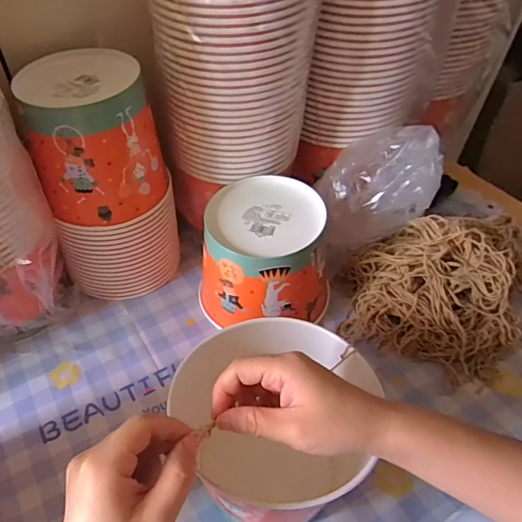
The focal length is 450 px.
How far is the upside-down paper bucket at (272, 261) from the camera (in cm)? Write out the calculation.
Edges: (265, 175), (265, 318)
Actual size ~ 16.9 cm
Apparent size = 318 - 175 = 143 px
Distance from the camera = focal length * actual size / apparent size = 450 * 16.9 / 143 = 53.2 cm
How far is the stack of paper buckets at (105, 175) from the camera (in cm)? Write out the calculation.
Edges: (68, 51), (139, 297)
Actual size ~ 31.0 cm
Apparent size = sqrt((139 - 68)**2 + (297 - 51)**2) = 256 px
Distance from the camera = focal length * actual size / apparent size = 450 * 31.0 / 256 = 54.5 cm
